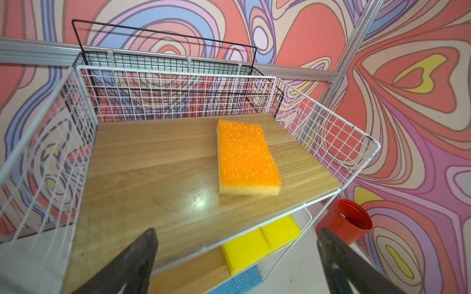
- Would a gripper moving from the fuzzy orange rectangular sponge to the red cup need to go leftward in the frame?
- no
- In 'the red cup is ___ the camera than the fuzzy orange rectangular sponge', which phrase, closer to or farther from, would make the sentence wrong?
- closer to
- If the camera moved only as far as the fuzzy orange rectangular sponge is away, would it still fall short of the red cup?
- yes
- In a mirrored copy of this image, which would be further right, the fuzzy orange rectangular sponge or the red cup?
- the fuzzy orange rectangular sponge
